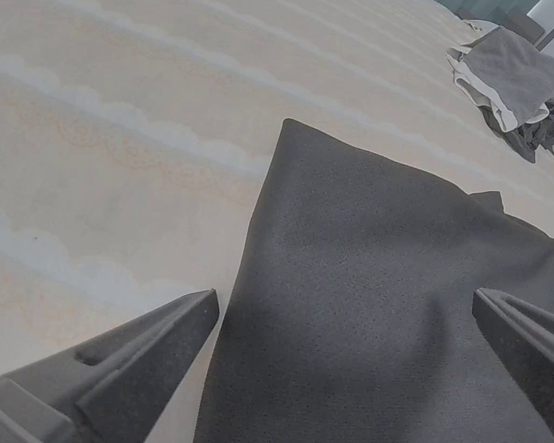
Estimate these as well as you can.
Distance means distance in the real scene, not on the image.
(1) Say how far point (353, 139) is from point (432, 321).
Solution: approximately 12.9 centimetres
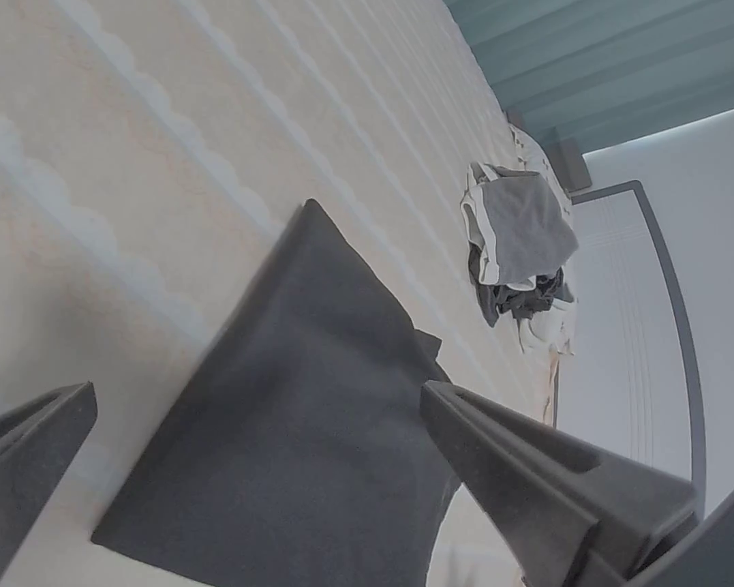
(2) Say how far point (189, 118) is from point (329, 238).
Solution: approximately 11.3 centimetres
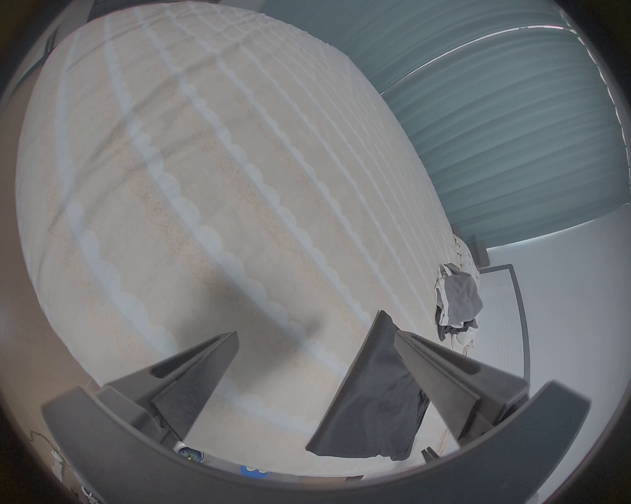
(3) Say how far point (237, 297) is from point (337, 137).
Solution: approximately 31.3 centimetres
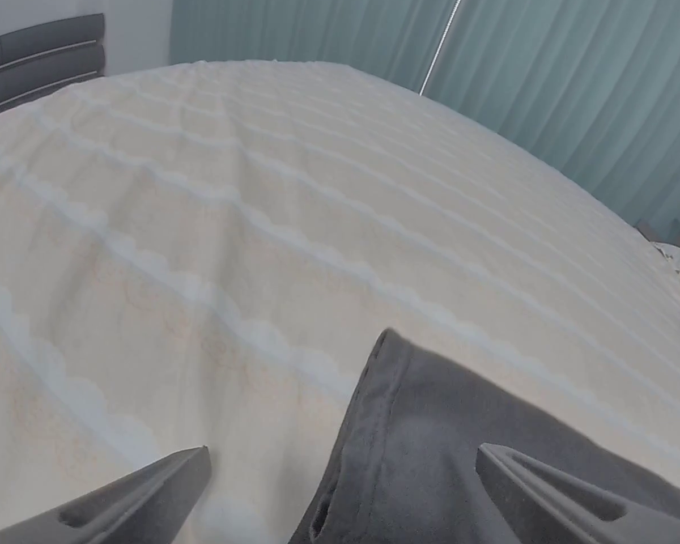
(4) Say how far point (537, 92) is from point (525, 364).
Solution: approximately 149.2 centimetres
